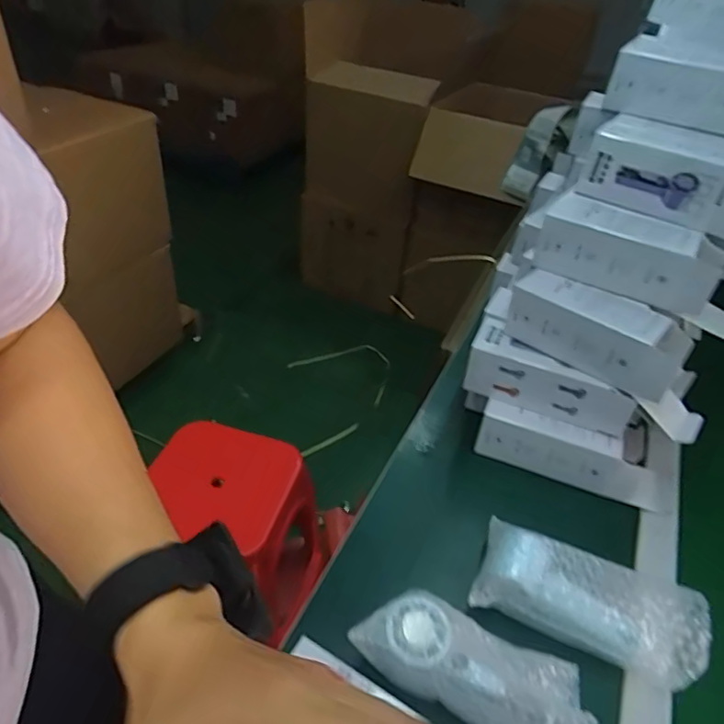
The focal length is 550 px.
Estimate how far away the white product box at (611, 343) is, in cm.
63.4
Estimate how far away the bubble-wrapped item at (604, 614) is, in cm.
52.5
